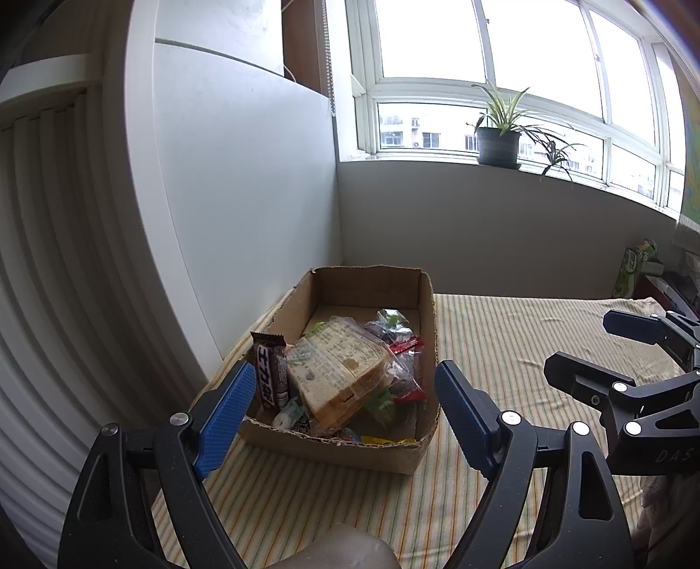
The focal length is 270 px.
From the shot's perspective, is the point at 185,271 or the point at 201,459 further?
the point at 185,271

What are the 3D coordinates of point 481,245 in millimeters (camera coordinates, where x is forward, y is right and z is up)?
(746, 418, 140)

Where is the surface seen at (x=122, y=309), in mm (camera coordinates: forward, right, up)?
(243, -269, -22)

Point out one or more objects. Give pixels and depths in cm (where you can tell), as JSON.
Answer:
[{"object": "yellow packet", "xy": [381, 440]}, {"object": "white cabinet panel", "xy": [245, 197], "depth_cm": 33.0}, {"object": "cardboard box", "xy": [407, 458], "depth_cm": 15.3}, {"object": "dark chocolate bar", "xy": [271, 372], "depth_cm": 22.7}]

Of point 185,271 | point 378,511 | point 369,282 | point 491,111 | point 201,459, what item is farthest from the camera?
point 491,111

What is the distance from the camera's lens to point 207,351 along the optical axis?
26.2 centimetres

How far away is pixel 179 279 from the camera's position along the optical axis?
0.220 m

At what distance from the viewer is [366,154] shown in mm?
1265

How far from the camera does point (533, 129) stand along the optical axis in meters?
0.507

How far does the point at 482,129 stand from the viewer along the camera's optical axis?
0.606 metres

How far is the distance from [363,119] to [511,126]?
0.870 metres

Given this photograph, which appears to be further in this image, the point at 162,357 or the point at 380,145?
the point at 380,145

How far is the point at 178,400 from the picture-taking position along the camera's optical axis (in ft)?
1.065

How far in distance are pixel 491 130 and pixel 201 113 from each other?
28.58 inches

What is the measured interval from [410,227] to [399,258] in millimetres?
107

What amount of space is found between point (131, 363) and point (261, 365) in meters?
0.216

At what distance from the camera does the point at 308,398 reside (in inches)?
7.92

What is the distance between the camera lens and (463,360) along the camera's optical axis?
0.288 metres
